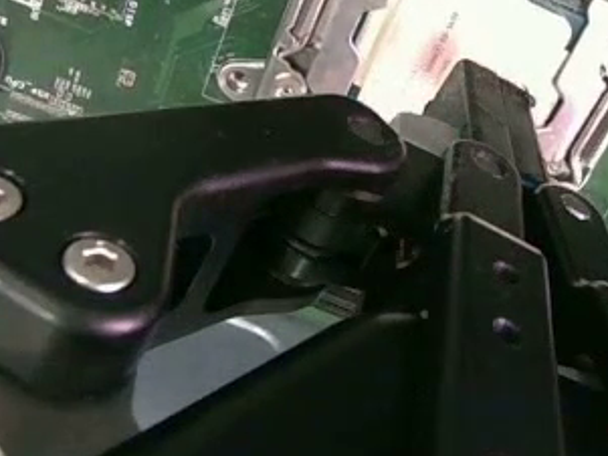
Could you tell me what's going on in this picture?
A close-up view shows a black mechanical gripper in front of a green circuit board, with its fingers near a shiny metal plate in a metal frame.
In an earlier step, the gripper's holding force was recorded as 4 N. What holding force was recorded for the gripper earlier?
The recorded holding force was 4 N.
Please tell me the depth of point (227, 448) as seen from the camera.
2.7 inches
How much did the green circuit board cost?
I can't tell what the board cost from a photo.
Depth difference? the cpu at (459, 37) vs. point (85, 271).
4.1 inches
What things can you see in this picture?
I can see a black robotic gripper with silver screws, a green circuit board, and a metal socket frame holding a shiny metal plate.
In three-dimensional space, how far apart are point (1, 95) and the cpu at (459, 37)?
4.7 inches
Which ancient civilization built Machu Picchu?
Machu Picchu was built by the Inca in the 15th century.
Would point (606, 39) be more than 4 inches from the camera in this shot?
Yes
